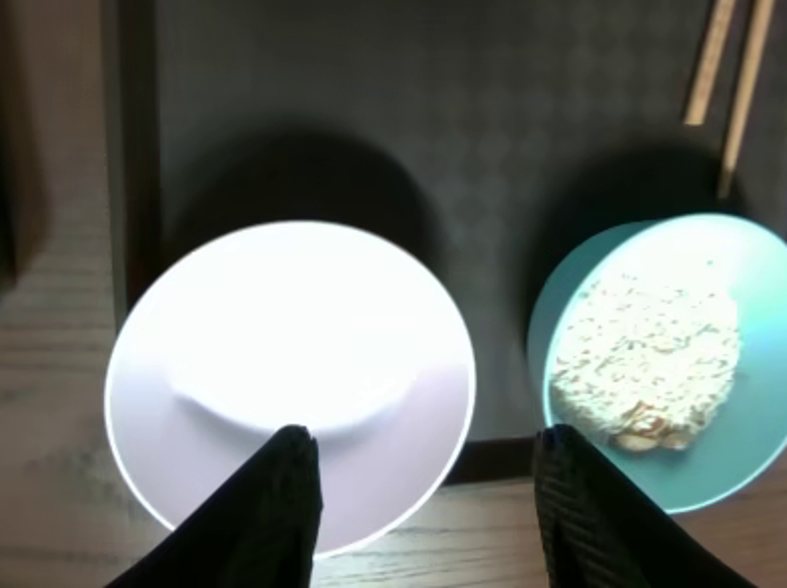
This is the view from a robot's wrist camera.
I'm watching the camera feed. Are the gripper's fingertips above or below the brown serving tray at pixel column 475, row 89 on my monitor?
In the image, the gripper's fingertips are below the brown serving tray at pixel column 475, row 89.

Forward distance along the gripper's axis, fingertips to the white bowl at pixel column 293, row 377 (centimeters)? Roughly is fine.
The white bowl at pixel column 293, row 377 is 13 centimeters ahead.

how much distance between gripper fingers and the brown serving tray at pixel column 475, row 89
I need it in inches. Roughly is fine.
7 inches from the fingertips.

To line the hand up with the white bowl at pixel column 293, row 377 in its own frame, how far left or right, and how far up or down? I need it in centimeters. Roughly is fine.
The alignment correction needed for the white bowl at pixel column 293, row 377 in the end effector's frame is 5 centimeters left and 9 centimeters down.

